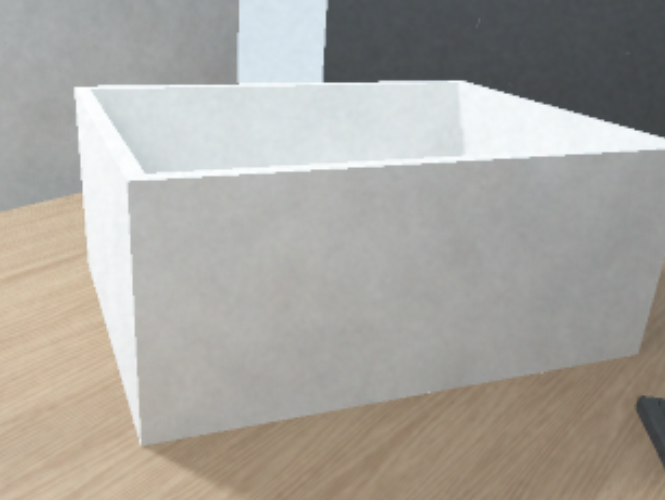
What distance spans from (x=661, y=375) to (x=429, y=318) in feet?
0.68

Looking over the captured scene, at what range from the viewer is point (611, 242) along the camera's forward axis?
0.53 m

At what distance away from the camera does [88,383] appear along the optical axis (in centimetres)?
48.9

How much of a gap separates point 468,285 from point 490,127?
282 millimetres

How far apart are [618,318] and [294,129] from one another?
0.34 meters

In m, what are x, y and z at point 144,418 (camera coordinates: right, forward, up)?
(-0.115, 0.424, -0.103)

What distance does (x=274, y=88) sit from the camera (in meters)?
0.68

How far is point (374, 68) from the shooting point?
3.941ft

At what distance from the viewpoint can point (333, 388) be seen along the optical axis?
1.556 ft

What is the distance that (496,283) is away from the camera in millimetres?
498

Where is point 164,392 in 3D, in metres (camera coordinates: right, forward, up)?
(-0.103, 0.422, -0.087)

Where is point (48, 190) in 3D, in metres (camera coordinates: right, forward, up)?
(-0.395, 0.967, 0.083)

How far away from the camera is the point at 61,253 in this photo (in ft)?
2.31

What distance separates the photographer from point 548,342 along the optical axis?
1.775ft

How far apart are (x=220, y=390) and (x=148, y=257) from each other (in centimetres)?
10.3

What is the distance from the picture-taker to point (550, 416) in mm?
495
